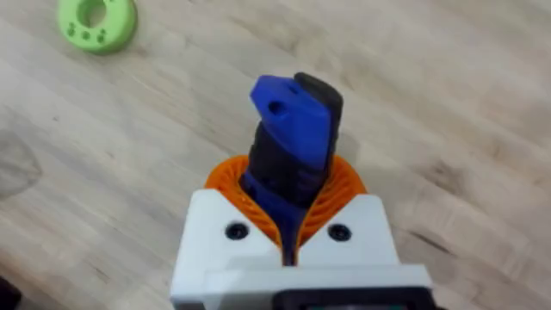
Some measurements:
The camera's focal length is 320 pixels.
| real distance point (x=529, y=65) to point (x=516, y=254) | 21.1 cm. |
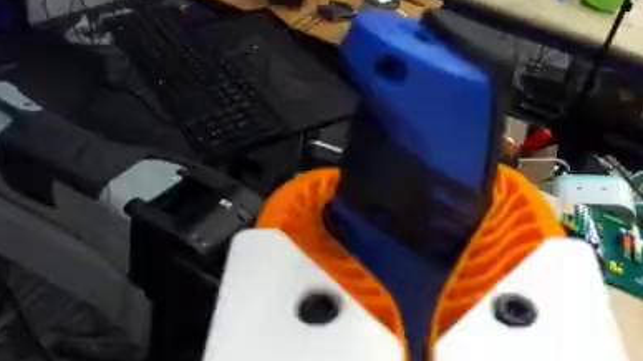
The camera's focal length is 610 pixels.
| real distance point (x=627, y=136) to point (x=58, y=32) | 246.1 cm. |
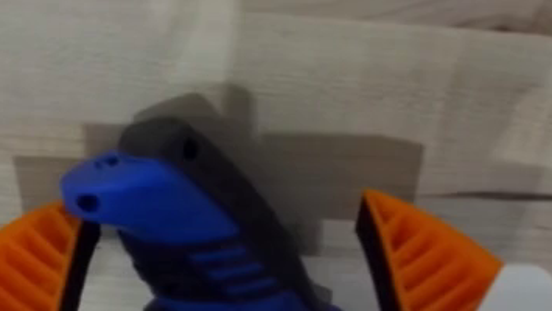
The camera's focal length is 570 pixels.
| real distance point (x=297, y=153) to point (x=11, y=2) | 10.6 cm. |
